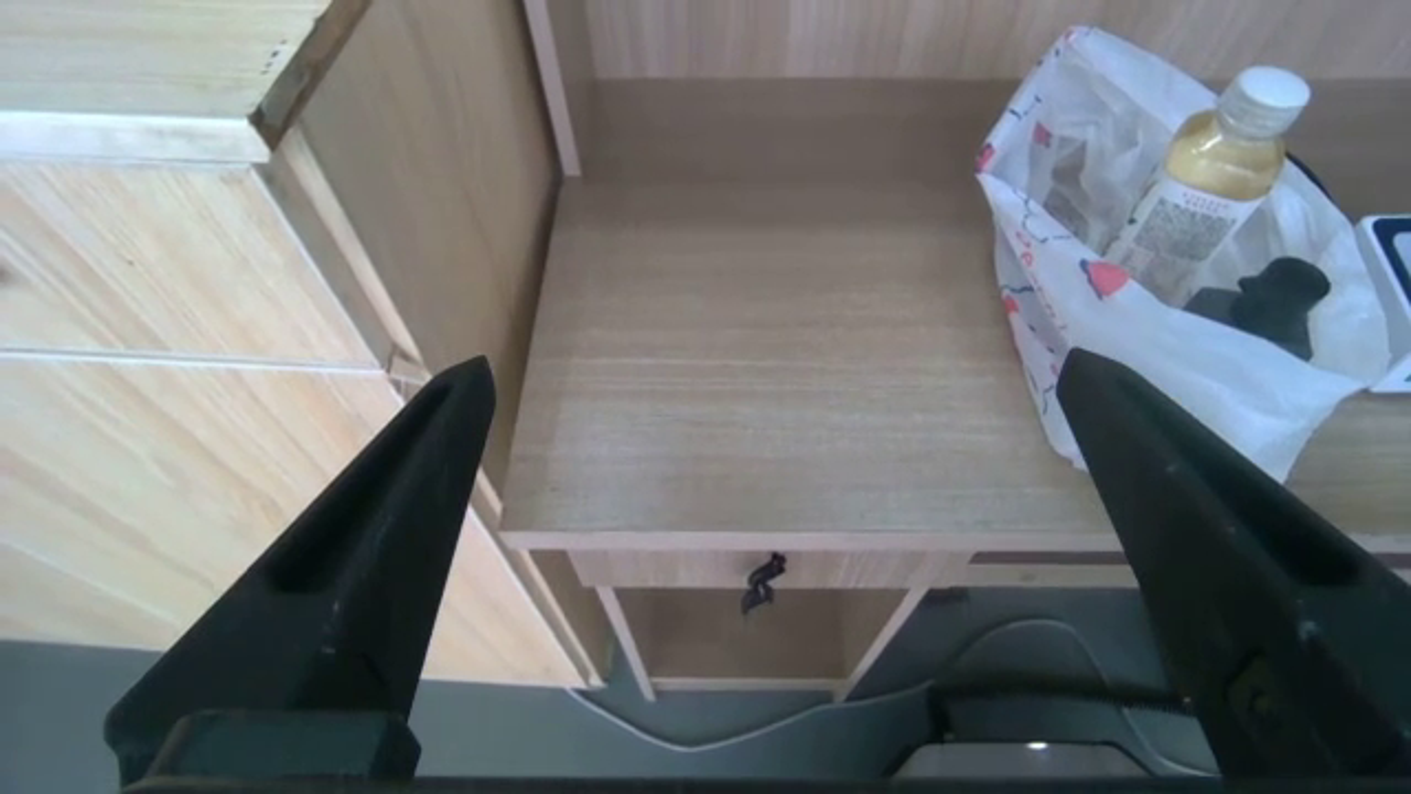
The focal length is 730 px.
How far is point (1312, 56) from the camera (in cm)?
67.6
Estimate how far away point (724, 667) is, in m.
0.98
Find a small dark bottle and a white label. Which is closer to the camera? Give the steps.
Small dark bottle: pixel (1266, 309), depth ≈ 39.3 cm
White label: pixel (1182, 221), depth ≈ 45.6 cm
Depths: 39.3 < 45.6
Closer: small dark bottle
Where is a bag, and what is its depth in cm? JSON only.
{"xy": [1105, 100], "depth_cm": 55.3}
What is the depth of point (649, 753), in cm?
103.3
